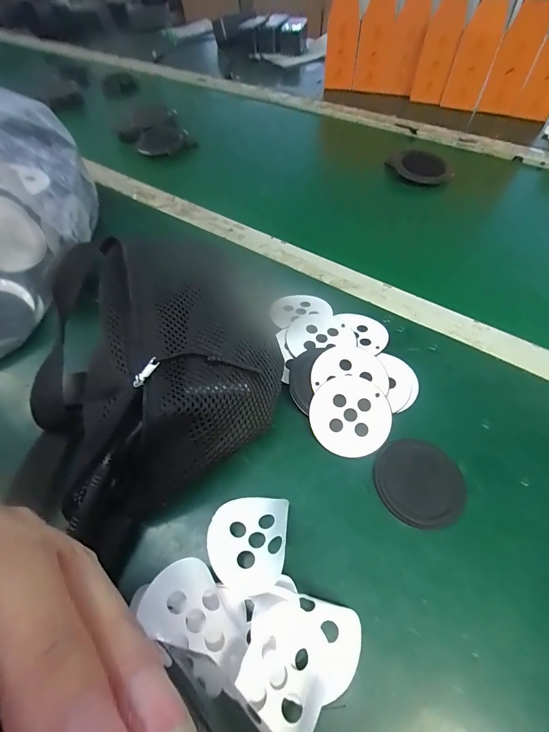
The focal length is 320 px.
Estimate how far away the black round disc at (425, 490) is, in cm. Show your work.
Edges: (374, 484), (465, 484)
True span ≈ 6.6 cm
Span in the image = 465 - 374 = 91 px
Depth = focal length · true span / span in the image = 320 · 6.6 / 91 = 23.2 cm
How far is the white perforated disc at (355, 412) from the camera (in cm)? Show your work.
Edges: (308, 417), (392, 417)
True span ≈ 6.5 cm
Span in the image = 392 - 308 = 84 px
Depth = focal length · true span / span in the image = 320 · 6.5 / 84 = 24.8 cm
